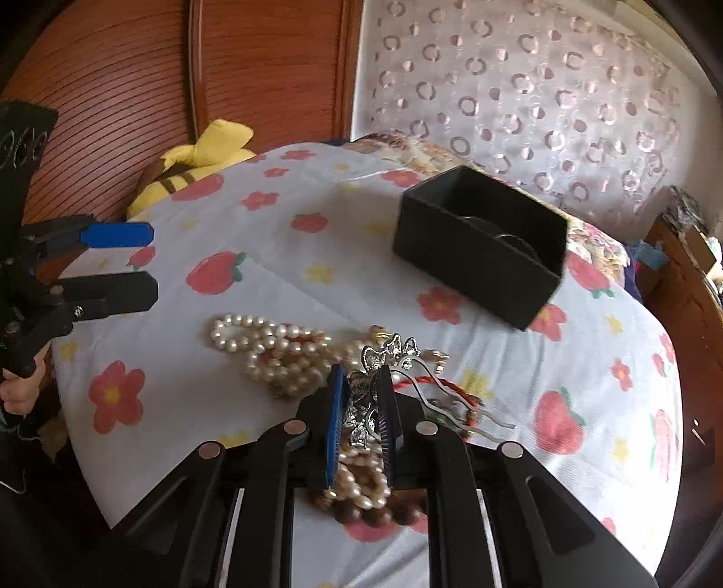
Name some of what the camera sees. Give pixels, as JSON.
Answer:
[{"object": "silver hair comb", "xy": [375, 362]}, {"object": "wooden headboard", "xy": [135, 91]}]

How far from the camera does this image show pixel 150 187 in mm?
436

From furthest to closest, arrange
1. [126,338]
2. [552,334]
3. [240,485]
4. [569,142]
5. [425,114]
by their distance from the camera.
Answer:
[425,114]
[569,142]
[552,334]
[126,338]
[240,485]

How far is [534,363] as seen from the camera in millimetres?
169

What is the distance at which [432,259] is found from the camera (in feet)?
0.67

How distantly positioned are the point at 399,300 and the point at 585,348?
0.17 meters

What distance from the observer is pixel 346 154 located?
15.27 inches

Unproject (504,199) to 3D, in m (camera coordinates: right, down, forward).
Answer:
(0.147, -0.108, 0.242)

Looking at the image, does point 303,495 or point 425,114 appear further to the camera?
point 425,114

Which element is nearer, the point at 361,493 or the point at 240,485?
the point at 240,485

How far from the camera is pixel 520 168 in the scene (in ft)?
5.04

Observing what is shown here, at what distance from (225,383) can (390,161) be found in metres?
1.08

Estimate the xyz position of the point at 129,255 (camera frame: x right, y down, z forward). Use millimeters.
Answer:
(-237, -51, 209)

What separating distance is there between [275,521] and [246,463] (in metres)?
0.03

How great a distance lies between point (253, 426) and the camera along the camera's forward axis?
0.13m

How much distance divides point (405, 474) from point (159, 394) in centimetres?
15.1

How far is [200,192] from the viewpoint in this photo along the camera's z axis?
29.1cm

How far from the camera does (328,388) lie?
9.9 cm
